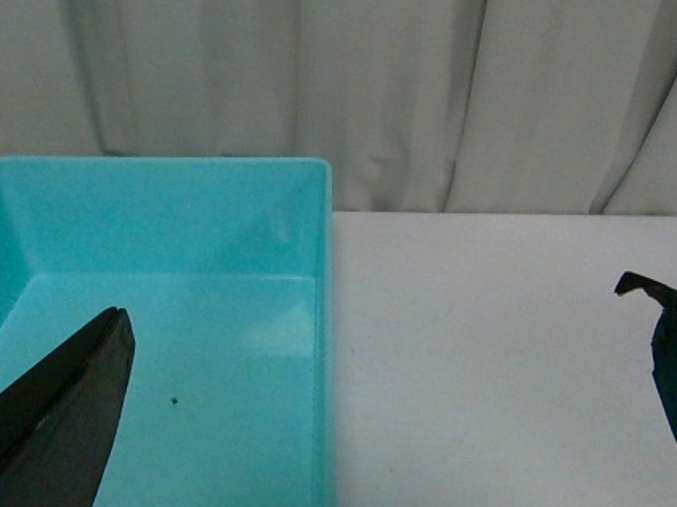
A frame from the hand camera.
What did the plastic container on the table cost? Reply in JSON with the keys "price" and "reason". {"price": null, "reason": "The photo doesn't show what the container cost, so I can't tell."}
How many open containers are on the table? There is one open container on the table.
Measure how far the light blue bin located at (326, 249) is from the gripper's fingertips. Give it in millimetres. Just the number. 280
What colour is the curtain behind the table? The curtain is grey.
